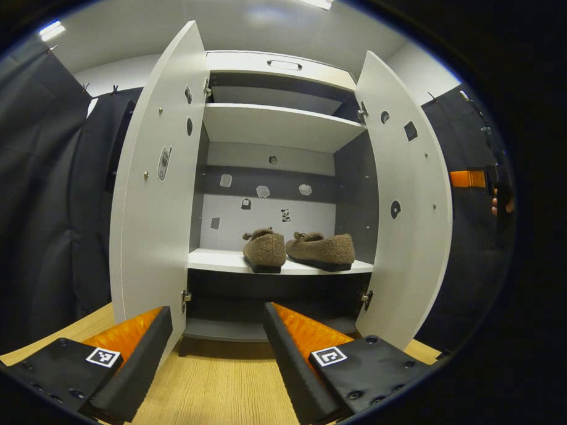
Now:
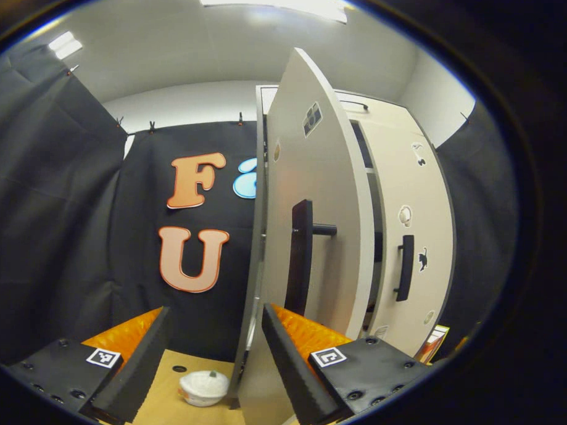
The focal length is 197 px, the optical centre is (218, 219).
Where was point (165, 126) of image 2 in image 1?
[126, 89]
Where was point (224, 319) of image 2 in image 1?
hidden
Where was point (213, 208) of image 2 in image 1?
hidden
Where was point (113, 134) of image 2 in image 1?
[78, 98]
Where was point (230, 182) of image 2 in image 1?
hidden
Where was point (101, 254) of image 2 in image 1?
[61, 204]
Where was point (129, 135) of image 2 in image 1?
[93, 98]
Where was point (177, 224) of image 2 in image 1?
hidden
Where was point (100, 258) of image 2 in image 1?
[60, 207]
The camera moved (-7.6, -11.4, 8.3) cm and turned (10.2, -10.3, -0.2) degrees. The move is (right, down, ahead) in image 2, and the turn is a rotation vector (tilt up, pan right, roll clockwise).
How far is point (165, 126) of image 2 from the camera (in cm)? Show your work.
Match in image 1: (126, 89)
Lens distortion: too large to triangulate
Depth ≈ 105.9 cm
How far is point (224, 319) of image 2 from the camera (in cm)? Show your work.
Match in image 1: hidden, so can't triangulate
Depth ≈ 73.8 cm
